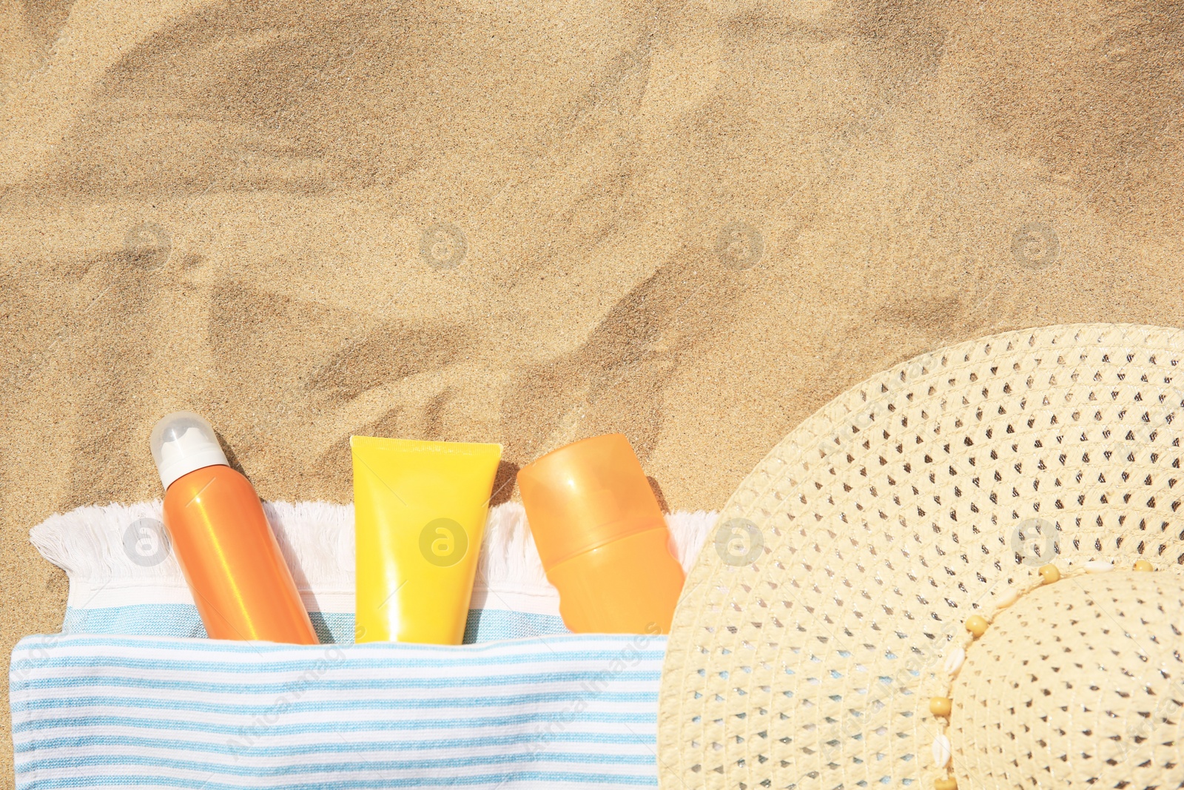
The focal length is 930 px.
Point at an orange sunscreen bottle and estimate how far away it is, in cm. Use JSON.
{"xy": [224, 539], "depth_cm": 40.0}
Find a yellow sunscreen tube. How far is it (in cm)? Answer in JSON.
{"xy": [418, 535], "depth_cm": 41.3}
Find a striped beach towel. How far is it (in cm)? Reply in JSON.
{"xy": [314, 557], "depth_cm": 44.0}
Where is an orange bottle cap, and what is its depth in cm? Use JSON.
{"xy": [586, 497], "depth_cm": 39.5}
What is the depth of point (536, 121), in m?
0.456
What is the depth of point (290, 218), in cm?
45.2
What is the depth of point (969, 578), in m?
0.330
